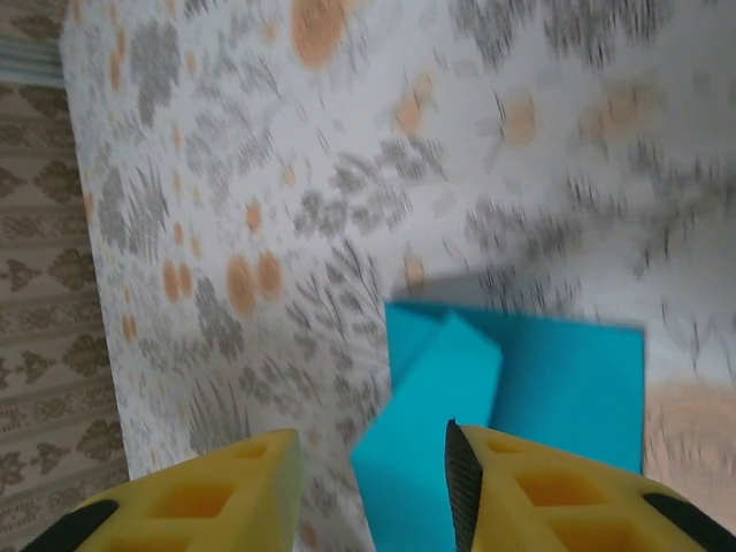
more distant: the folded teal paper seen at (x=552, y=380) or the surface at (x=243, y=169)	surface at (x=243, y=169)
the surface at (x=136, y=125) distance from lens (cm)	43.4
the folded teal paper seen at (x=552, y=380)–the surface at (x=513, y=338) distance (cm)	1.8
distance from camera to the surface at (x=513, y=338) (cm)	14.8
